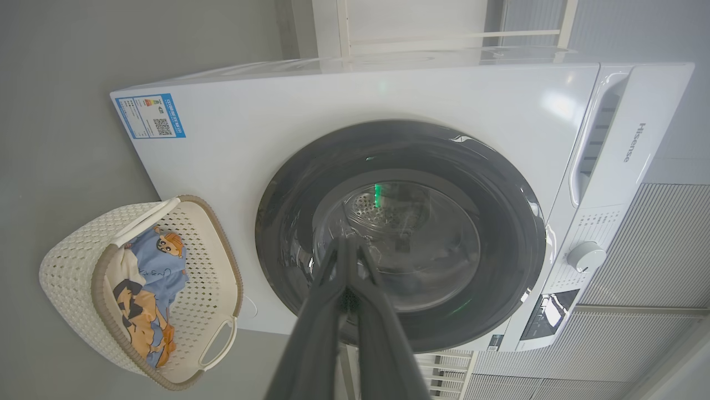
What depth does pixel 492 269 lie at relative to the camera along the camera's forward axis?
0.46 meters

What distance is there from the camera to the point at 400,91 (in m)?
0.34

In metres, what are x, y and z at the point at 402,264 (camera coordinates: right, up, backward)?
(0.095, -0.136, -0.541)

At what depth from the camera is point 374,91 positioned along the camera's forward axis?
347 millimetres

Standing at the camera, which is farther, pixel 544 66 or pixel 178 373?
pixel 178 373

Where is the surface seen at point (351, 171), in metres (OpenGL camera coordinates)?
(-0.003, 0.032, -0.388)

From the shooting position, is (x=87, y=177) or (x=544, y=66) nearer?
(x=544, y=66)

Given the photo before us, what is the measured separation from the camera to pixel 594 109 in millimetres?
335

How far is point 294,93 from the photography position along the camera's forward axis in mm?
356

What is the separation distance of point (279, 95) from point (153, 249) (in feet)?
1.07

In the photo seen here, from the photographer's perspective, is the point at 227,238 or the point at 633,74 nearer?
the point at 633,74

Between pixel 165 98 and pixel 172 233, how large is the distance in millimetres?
232

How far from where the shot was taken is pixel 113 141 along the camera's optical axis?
16.75 inches

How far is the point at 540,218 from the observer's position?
396 mm

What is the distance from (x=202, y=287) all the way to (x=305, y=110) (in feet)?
1.36

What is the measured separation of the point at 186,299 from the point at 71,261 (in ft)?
0.84

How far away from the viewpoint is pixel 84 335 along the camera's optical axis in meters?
0.33
